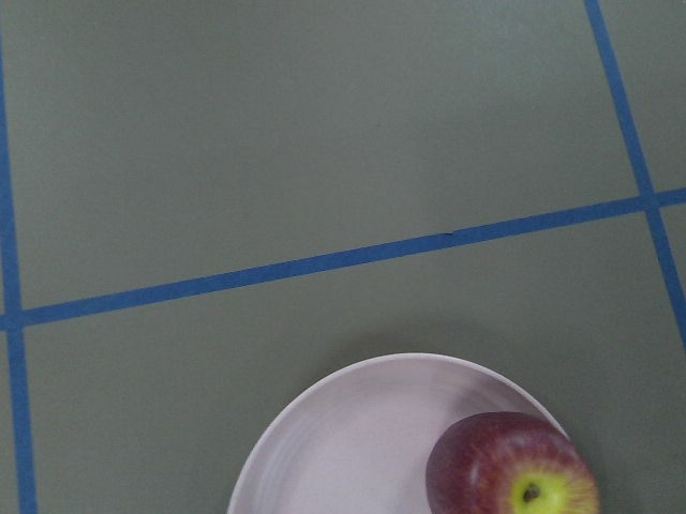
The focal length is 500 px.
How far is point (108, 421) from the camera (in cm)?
29.2
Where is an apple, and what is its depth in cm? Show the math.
Location: (496, 463)
Edge pixels: (427, 463), (584, 463)
Size in the image = 584 - 427 = 157 px
Actual size ≈ 7.7 cm
Distance = focal length × actual size / size in the image = 500 × 7.7 / 157 = 24.5 cm
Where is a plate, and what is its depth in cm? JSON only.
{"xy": [346, 450], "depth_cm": 28.6}
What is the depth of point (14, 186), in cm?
31.1
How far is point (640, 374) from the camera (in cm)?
30.3
